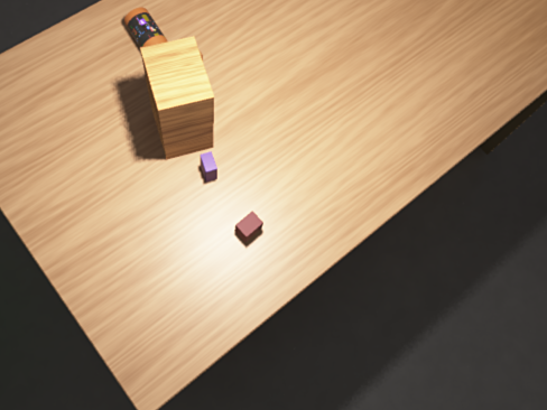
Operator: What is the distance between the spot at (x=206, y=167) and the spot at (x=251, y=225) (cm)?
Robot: 14.2
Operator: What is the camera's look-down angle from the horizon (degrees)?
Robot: 71
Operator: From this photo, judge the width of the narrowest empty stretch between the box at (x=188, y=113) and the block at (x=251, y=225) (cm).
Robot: 16.6
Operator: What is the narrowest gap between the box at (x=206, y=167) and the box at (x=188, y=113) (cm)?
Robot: 3.0
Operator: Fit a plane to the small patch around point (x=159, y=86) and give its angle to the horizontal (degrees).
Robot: 1
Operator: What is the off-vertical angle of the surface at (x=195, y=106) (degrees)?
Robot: 1
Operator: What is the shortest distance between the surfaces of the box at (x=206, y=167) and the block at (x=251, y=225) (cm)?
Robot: 10.4
